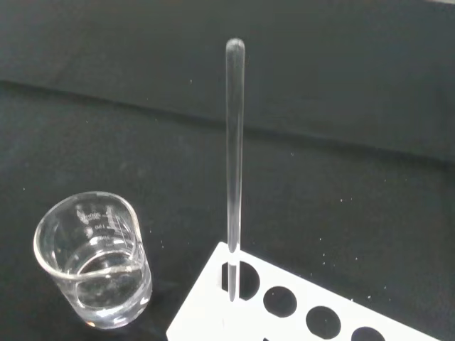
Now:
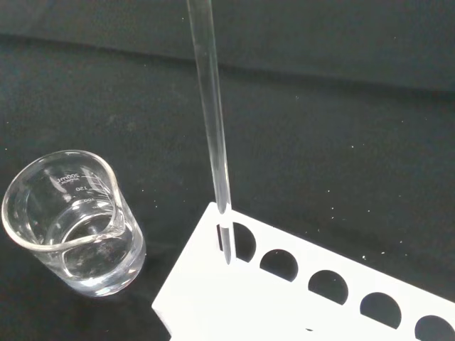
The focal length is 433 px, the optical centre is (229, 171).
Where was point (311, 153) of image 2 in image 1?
[304, 204]
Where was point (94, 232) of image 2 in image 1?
[106, 267]
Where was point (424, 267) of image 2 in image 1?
[406, 311]
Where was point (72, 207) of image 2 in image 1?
[91, 243]
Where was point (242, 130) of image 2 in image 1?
[243, 180]
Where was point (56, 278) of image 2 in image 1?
[68, 308]
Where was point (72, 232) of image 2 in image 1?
[87, 266]
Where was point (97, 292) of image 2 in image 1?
[108, 323]
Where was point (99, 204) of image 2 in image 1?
[115, 242]
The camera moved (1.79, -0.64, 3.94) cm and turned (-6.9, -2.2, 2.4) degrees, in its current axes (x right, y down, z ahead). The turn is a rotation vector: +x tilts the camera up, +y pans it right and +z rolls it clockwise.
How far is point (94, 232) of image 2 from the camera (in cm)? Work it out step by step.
Match in image 1: (106, 267)
Lens distortion: small
With the camera's turn undone = (106, 267) rotated by (6.9, 2.2, -2.4) degrees = (129, 217)
Shift in x = 129 − 94 = 35 px
Pixels from centre = 129 − 229 = -100 px
Depth = (focal length × move right − pixels from centre × move ahead) / shift = (433 × 1.79 − (-100) × 3.94) / 35 = (775.07 − (-394)) / 35 = 1169.07 / 35 = 33.4 cm
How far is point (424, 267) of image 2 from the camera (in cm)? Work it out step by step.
Match in image 1: (406, 311)
Lens distortion: small
With the camera's turn undone = (406, 311) rotated by (6.9, 2.2, -2.4) degrees = (425, 249)
Shift in y = 249 − 267 = -18 px
Pixels from centre = 249 − 171 = 78 px
Depth = (focal length × move down − pixels from centre × move ahead) / shift = (433 × (-0.64) − 78 × 3.94) / (-18) = (-277.12 − 307.32) / (-18) = -584.44 / (-18) = 32.5 cm
